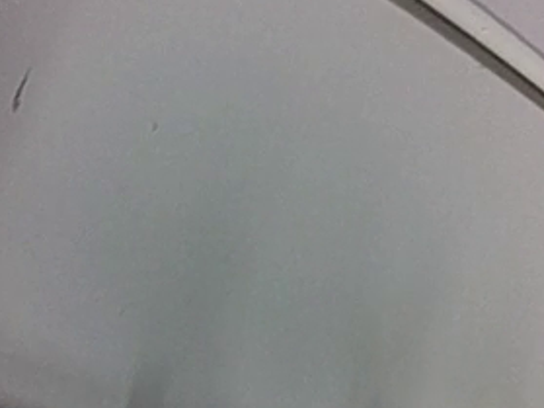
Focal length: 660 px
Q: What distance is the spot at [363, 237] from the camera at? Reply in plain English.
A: The spot at [363, 237] is at a depth of 448 mm.
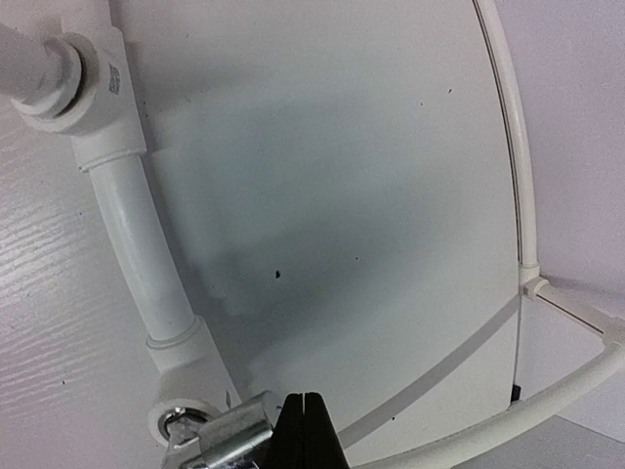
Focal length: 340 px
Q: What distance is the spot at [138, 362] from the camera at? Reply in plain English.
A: The spot at [138, 362] is at a depth of 160 mm.
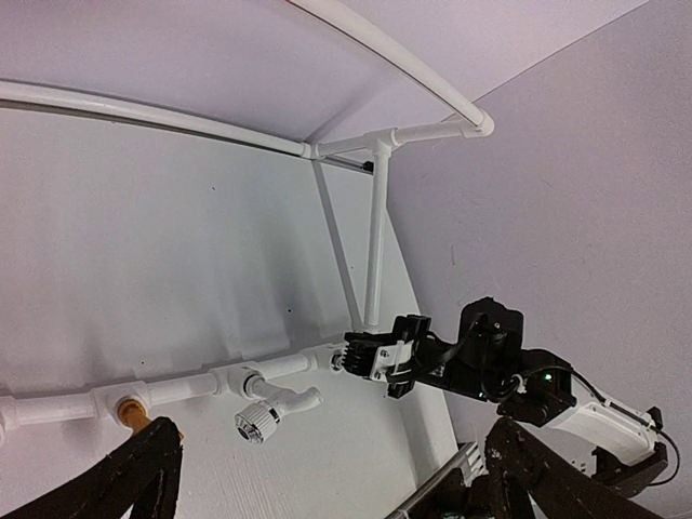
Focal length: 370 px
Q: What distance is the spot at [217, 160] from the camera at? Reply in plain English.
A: The spot at [217, 160] is at a depth of 567 mm.
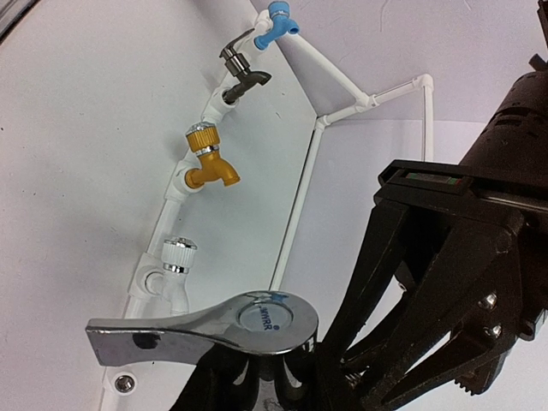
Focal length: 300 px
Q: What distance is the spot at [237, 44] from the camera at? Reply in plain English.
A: The spot at [237, 44] is at a depth of 374 mm.
